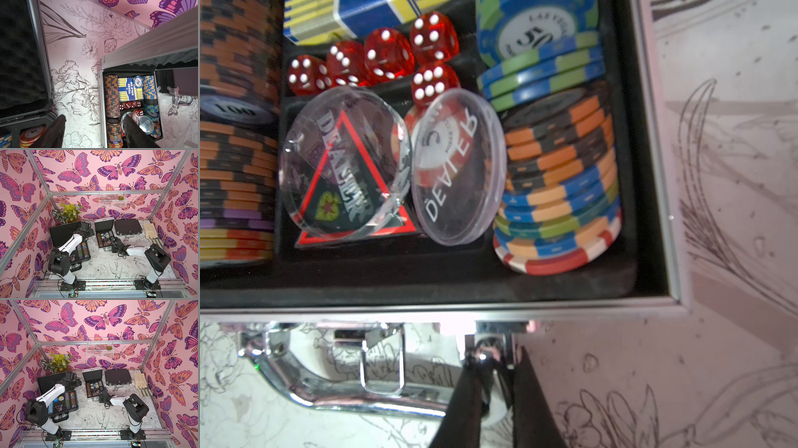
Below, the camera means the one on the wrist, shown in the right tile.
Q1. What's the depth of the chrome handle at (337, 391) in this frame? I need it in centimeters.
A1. 11 centimeters

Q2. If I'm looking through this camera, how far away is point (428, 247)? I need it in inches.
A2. 4 inches

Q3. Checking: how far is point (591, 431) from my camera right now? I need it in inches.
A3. 4 inches

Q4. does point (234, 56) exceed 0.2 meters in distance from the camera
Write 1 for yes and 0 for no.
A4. 0

